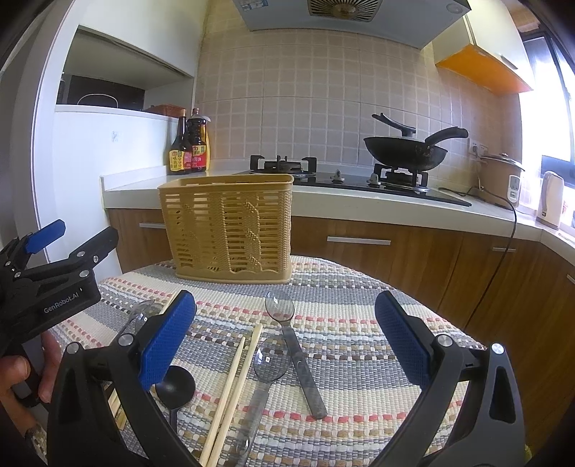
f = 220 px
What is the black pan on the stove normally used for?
Cooking or frying food
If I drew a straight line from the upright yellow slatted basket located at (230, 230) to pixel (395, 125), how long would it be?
0.664 metres
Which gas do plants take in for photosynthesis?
Carbon dioxide
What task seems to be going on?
Picking up or sorting utensils
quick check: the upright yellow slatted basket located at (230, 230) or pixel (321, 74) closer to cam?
the upright yellow slatted basket located at (230, 230)
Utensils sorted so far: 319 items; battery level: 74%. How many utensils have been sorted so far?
So far, 319 utensils have been sorted.
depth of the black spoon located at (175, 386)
0.137 metres
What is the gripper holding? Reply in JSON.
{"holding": null}
